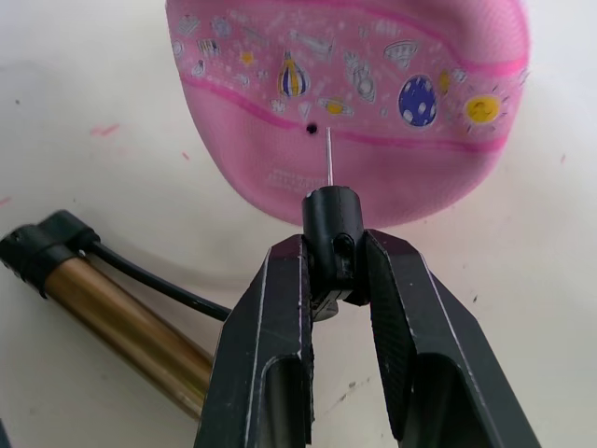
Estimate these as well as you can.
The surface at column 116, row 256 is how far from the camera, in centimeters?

It's 22.4 cm away.

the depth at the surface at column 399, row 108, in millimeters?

Around 168 mm.

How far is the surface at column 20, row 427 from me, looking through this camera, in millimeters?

It's about 196 mm away.

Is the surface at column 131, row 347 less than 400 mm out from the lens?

yes

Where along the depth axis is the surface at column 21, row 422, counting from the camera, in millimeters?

That's 197 mm.

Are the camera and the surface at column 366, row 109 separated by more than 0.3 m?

no

